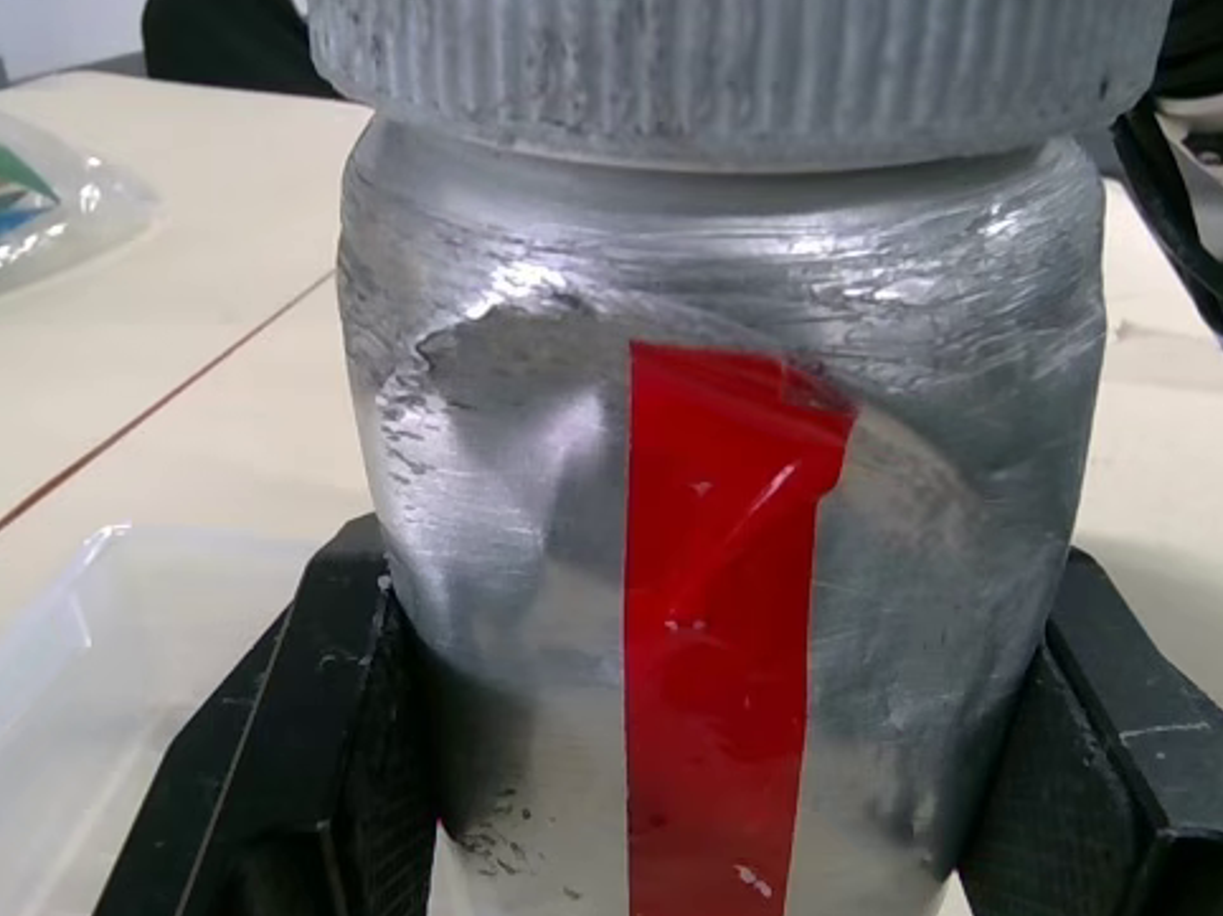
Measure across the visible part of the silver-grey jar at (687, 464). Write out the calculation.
Real size ≈ 4.6 cm
Edges: (366, 464), (1082, 464)
Size in pixels = 1082 - 366 = 716 px
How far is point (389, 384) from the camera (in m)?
0.063
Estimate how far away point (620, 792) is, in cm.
6.7
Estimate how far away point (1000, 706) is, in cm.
6.8
